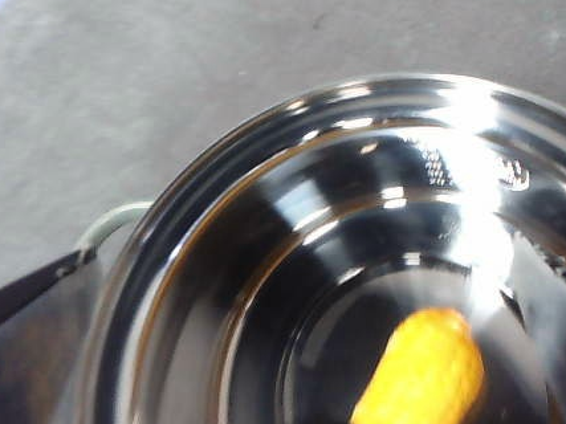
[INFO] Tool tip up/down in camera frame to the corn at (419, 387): down
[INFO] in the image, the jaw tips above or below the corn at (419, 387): above
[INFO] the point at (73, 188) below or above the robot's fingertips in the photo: above
